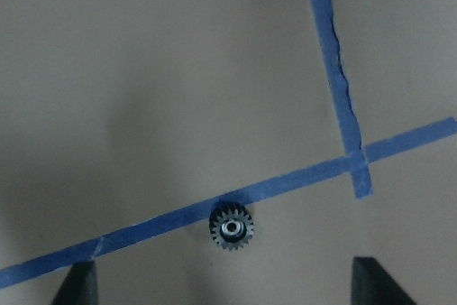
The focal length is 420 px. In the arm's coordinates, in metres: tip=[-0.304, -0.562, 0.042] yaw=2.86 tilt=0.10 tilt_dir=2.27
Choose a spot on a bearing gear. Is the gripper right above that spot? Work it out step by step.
Bearing gear: pixel (232, 225)
Where the gripper would land: (204, 212)
Gap right in the picture ≈ 0.013 m
Gap up in the picture ≈ -0.006 m
Picture right, in the arm's axes = (cos(yaw), sin(yaw)) = (cos(2.86), sin(2.86)) = (-0.961, 0.278)
Picture up, in the arm's axes = (-sin(yaw), cos(yaw)) = (-0.278, -0.961)
Move = gap right × picture right + gap up × picture up = 0.013 × (-0.961, 0.278) + (-0.006) × (-0.278, -0.961) = (-0.011, 0.009) m
Target = tip + move = (-0.304, -0.562) + (-0.011, 0.009) = (-0.315, -0.553) m
Length of the move = √((-0.011)² + 0.009²) = 0.014 m
Lined up (within 0.02 m)? 0.014 < 0.02, so yes
